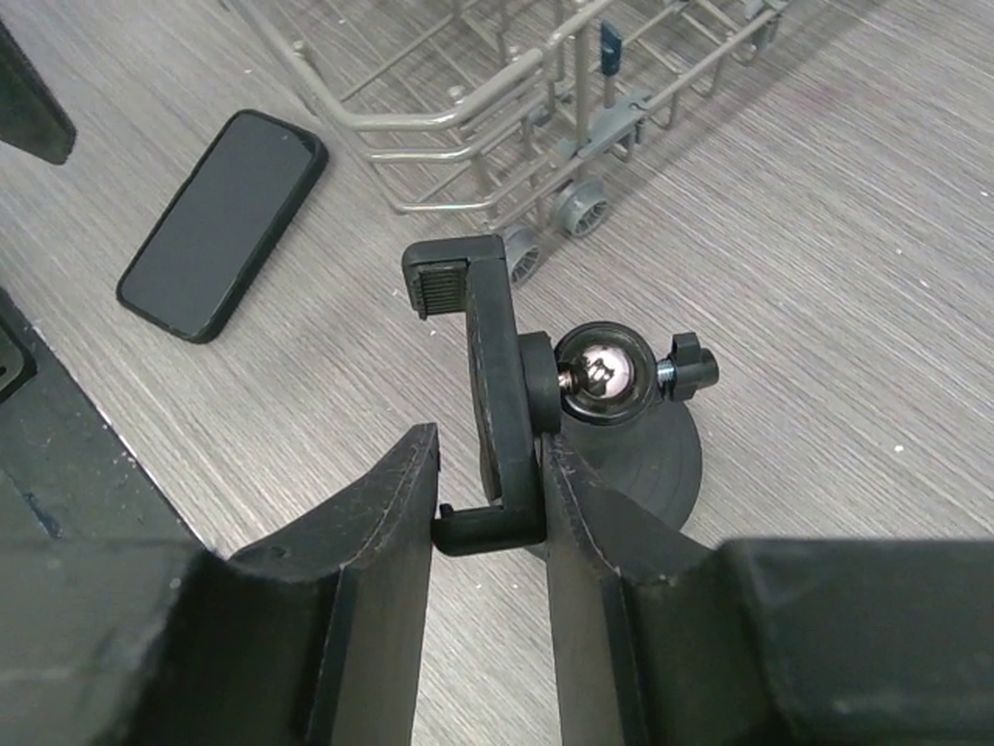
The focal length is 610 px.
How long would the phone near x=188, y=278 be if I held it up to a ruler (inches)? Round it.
6 in
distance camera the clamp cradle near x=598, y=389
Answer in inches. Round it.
6 in
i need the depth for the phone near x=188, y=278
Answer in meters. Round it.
0.37 m
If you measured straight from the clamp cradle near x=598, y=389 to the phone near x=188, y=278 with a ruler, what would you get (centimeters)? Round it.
31 cm
